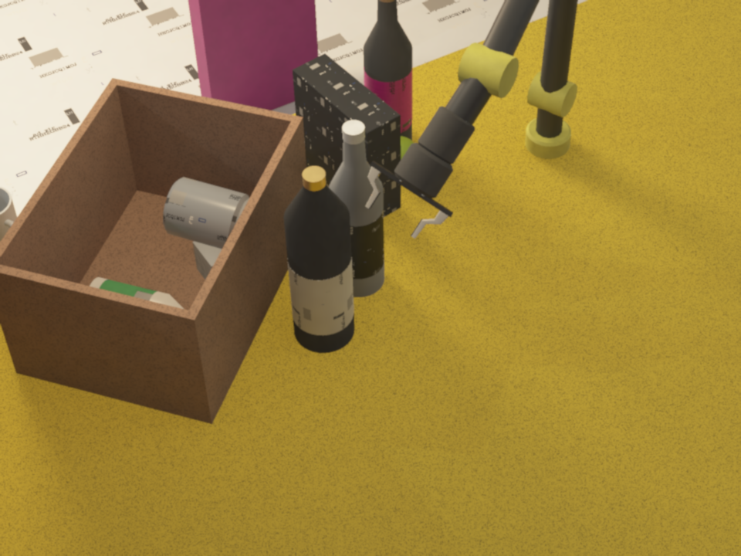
real distance the box at (x=339, y=104) to the bottle at (x=319, y=266): 0.3m
the jar at (x=202, y=211) to pixel (x=348, y=82) straight line: 0.3m
depth at the jar at (x=202, y=211): 2.1m
pixel (x=247, y=98) distance from viewpoint: 3.8m
depth at pixel (x=150, y=96): 2.1m
depth to the bottle at (x=319, y=266): 1.9m
distance camera to the box at (x=339, y=104): 2.1m
viewer distance to pixel (x=354, y=388): 2.0m
